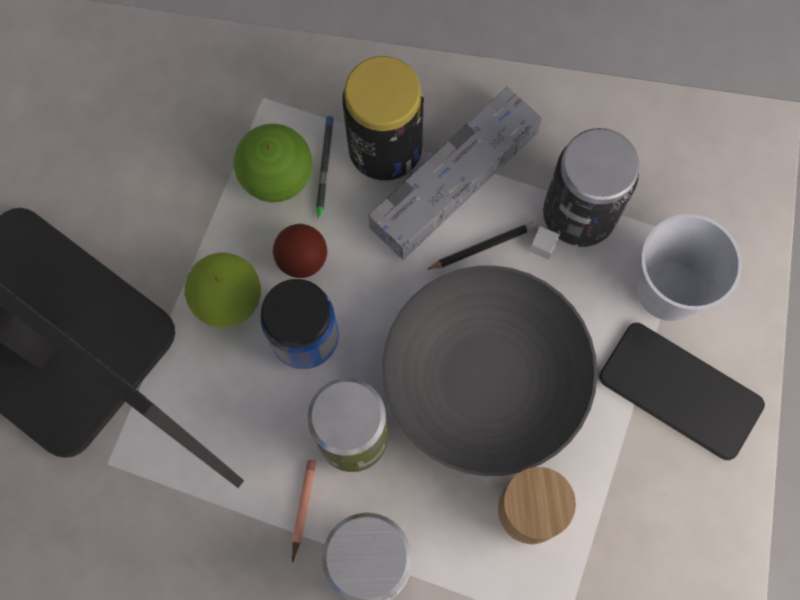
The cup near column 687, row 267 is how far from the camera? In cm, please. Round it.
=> 111
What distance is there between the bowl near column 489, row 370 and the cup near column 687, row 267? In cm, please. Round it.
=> 22
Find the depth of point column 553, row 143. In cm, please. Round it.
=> 115
